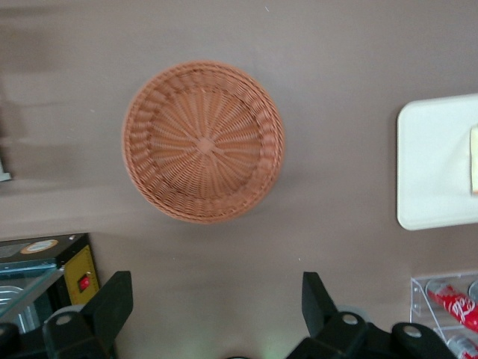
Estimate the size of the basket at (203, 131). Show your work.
Real size ~ 29.0 cm
Edges: (203, 61), (203, 223)
Size in the image = 223 - 61 = 162 px
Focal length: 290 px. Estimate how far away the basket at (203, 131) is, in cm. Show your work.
Depth = focal length * real size / size in the image = 290 * 29.0 / 162 = 51.9 cm
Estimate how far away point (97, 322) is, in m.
0.114
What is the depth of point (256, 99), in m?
0.525
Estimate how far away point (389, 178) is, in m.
0.601
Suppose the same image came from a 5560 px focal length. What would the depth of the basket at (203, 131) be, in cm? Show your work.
Depth = focal length * real size / size in the image = 5560 * 29.0 / 162 = 995.3 cm
